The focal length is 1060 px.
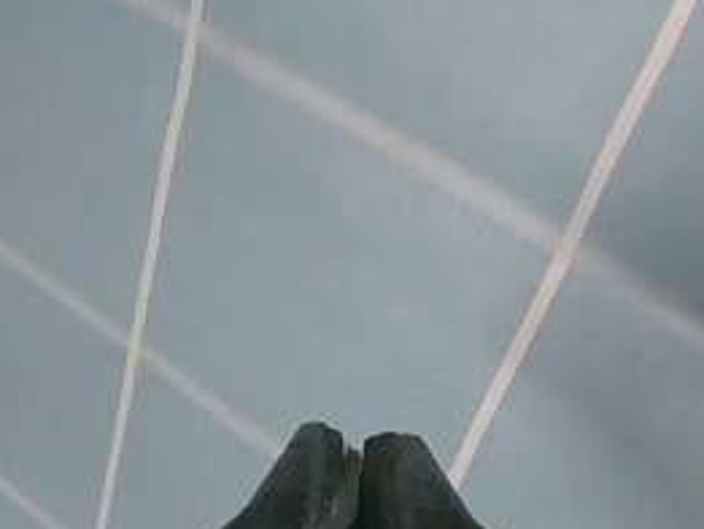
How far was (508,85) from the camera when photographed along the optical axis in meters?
0.178

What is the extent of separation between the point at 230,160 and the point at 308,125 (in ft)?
0.072

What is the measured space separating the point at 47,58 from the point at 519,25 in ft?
0.358

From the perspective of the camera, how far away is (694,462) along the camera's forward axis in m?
0.187

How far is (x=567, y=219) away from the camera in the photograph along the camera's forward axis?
18.2 cm

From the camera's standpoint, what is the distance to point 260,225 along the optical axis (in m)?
0.219

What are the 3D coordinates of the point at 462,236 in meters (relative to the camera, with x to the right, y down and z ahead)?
(0.020, -0.005, 0.194)

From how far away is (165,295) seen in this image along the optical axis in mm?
242

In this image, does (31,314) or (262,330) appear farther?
(31,314)

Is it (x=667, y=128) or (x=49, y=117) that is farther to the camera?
(x=49, y=117)

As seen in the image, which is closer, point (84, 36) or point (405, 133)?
point (405, 133)

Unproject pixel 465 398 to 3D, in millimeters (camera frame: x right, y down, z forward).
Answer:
(22, 27, 209)

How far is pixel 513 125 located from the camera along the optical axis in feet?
0.593

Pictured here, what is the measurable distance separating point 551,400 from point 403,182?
0.161ft

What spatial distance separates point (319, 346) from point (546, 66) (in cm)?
8.0

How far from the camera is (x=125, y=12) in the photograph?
0.708 feet

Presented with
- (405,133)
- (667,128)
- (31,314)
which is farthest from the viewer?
(31,314)

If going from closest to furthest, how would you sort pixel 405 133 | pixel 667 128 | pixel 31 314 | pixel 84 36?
pixel 667 128 < pixel 405 133 < pixel 84 36 < pixel 31 314

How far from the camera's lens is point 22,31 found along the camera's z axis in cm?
23.3

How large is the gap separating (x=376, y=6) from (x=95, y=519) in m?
0.174

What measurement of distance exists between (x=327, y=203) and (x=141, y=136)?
0.152 feet

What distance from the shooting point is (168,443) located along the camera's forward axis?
0.864ft

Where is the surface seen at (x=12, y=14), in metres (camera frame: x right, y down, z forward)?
(-0.073, -0.053, 0.232)
